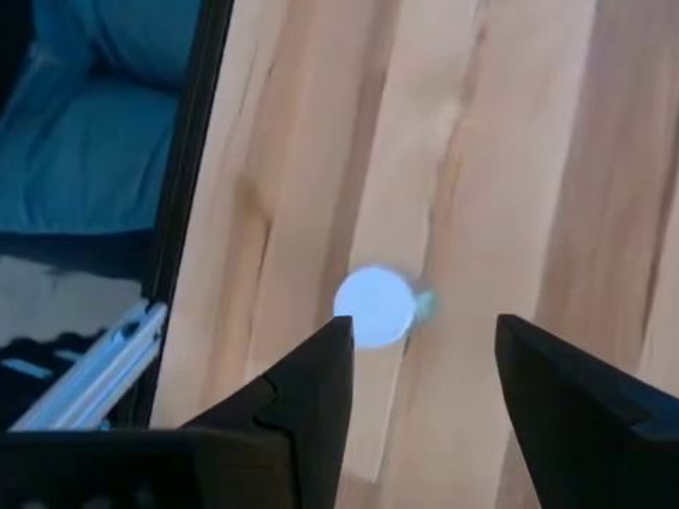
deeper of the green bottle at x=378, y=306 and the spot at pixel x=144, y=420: spot at pixel x=144, y=420
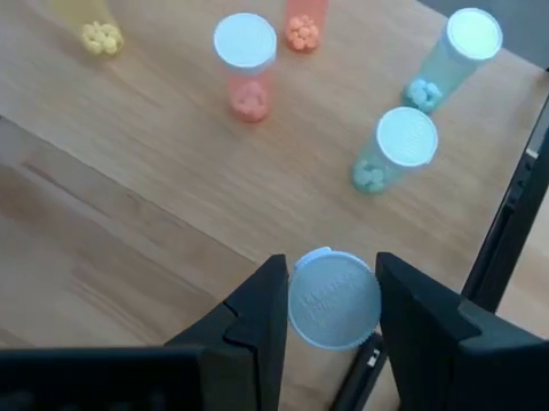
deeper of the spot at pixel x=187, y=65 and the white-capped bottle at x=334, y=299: spot at pixel x=187, y=65
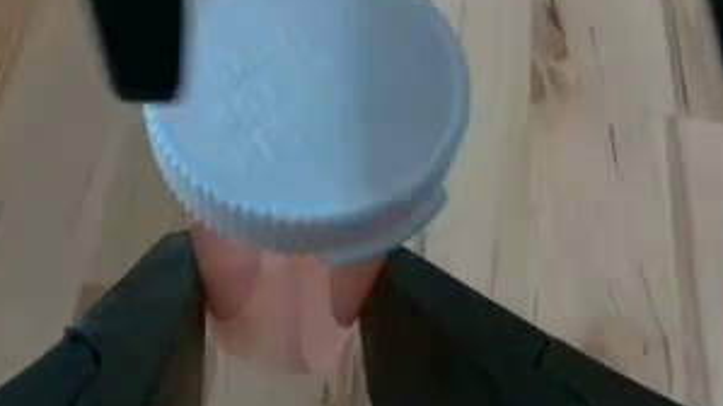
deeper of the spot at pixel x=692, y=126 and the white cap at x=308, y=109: spot at pixel x=692, y=126
